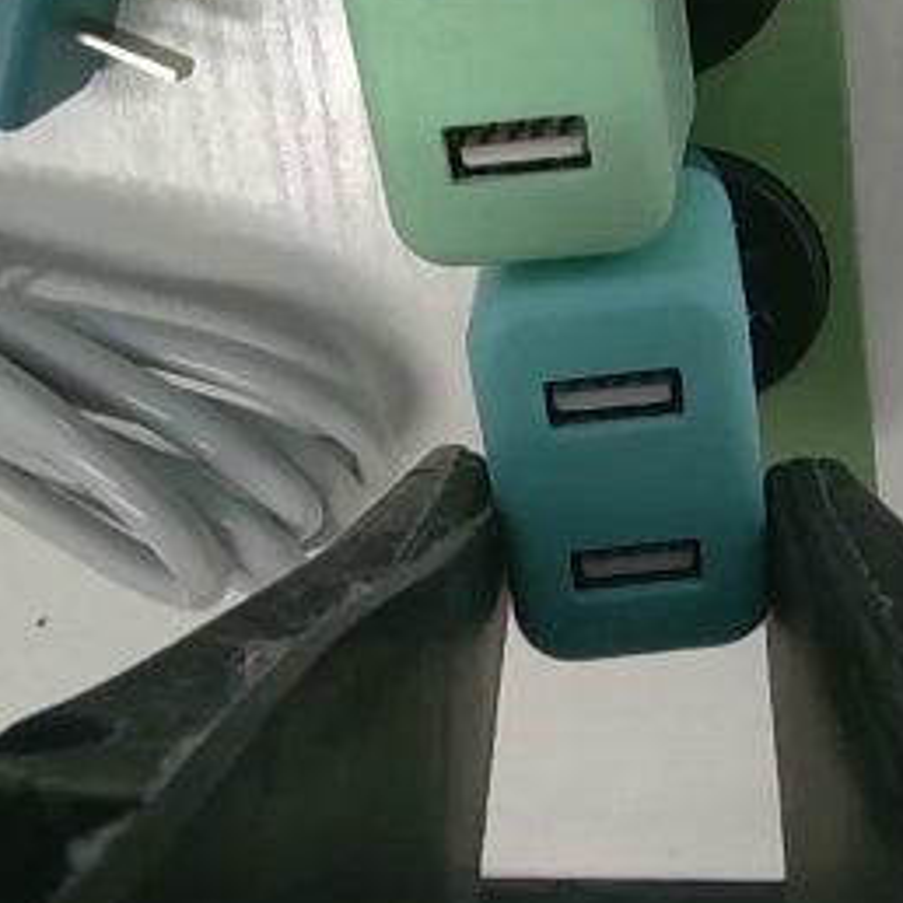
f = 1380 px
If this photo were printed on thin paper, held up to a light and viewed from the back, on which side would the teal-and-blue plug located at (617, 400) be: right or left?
left

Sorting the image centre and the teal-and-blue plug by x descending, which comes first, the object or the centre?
the object

